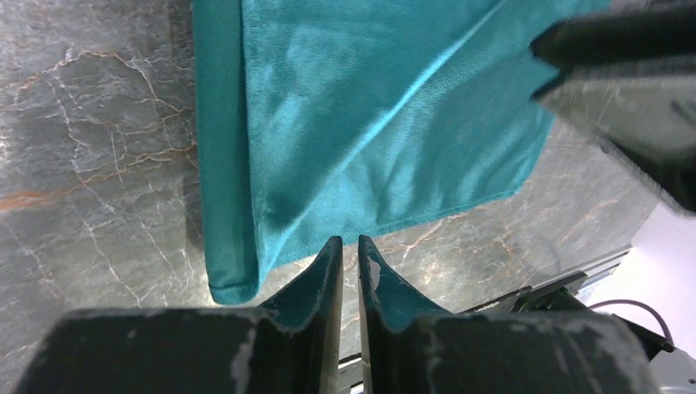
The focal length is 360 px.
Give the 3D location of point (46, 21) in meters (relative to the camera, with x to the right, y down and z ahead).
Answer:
(-0.083, -0.048, 0.095)

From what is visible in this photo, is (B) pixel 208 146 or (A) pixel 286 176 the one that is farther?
(A) pixel 286 176

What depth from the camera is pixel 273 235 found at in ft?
0.554

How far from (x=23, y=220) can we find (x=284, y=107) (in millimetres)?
96

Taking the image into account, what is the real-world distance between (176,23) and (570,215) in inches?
16.71

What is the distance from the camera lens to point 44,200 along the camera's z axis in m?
0.117

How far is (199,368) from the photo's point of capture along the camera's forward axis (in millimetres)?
30

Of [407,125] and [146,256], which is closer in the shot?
[146,256]

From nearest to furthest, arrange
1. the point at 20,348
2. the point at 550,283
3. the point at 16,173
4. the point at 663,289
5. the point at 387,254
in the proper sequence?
the point at 16,173
the point at 20,348
the point at 387,254
the point at 550,283
the point at 663,289

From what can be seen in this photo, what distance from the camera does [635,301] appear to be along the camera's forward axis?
26.99 inches

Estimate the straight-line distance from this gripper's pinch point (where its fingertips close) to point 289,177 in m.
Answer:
0.040

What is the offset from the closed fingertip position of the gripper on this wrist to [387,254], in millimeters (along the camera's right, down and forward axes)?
(25, 19, 93)

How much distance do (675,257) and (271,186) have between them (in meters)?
0.785

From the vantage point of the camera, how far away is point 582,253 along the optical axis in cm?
51.5

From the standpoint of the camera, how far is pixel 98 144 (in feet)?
0.383

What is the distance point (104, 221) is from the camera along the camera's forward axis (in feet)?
0.429

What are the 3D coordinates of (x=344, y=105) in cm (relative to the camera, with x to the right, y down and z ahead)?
(-0.4, -4.1, 15.8)

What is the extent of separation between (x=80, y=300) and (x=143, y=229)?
3.9 cm

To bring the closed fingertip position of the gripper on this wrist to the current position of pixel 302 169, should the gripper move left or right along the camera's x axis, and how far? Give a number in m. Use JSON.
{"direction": "left", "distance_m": 0.021}

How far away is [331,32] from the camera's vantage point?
5.45 inches

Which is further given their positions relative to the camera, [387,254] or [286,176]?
[387,254]

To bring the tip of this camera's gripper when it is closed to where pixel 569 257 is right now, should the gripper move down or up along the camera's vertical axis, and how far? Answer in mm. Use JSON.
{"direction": "down", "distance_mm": 63}

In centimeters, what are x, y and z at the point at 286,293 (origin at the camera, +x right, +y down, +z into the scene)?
(-1.6, 2.3, 8.7)

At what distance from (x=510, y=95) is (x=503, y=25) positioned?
48mm

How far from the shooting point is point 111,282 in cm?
14.5

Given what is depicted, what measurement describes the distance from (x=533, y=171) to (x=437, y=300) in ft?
0.462

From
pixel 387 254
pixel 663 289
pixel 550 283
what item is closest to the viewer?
pixel 387 254
